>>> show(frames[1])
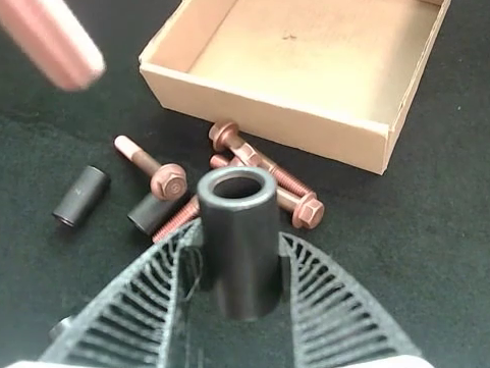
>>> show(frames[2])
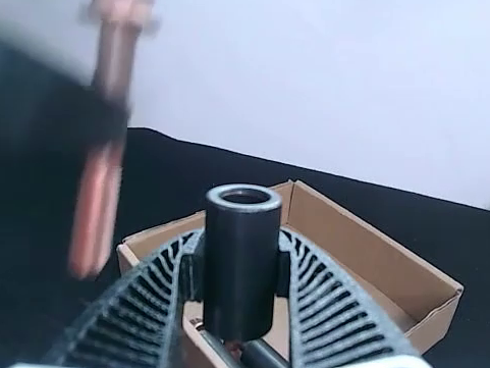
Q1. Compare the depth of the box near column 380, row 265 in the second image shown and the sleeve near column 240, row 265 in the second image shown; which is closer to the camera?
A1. sleeve

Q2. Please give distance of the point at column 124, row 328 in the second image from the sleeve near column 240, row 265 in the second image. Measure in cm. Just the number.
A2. 3.8

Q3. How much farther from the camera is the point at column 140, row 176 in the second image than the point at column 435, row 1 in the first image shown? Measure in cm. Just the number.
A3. 18.5

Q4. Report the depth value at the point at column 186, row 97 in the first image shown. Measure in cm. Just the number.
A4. 29.5

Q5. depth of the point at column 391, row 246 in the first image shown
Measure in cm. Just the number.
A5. 24.8

